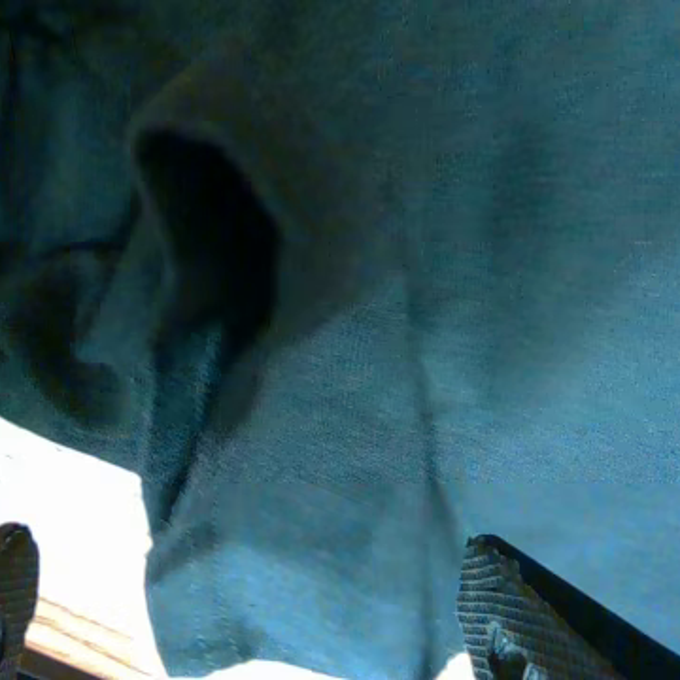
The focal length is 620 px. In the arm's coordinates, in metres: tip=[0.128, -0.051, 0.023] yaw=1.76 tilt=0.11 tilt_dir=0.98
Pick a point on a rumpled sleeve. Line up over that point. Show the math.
Rumpled sleeve: pixel (289, 471)
Spot straight below the gripper: (237, 431)
Gap right in the picture ≈ 0.011 m
Gap up in the picture ≈ -0.011 m
Picture right, in the arm's axes = (cos(yaw), sin(yaw)) = (cos(1.76), sin(1.76)) = (-0.188, 0.982)
Picture up, in the arm's axes = (-sin(yaw), cos(yaw)) = (-0.982, -0.188)
Move = gap right · picture right + gap up · picture up = 0.011 · (-0.188, 0.982) + (-0.011) · (-0.982, -0.188) = (0.009, 0.013) m
Goal = tip + move = (0.128, -0.051) + (0.009, 0.013) = (0.137, -0.038) m
Length of the move = √(0.009² + 0.013²) = 0.016 m
Lined up before the move (within 0.02 m)? 0.016 < 0.02, so yes
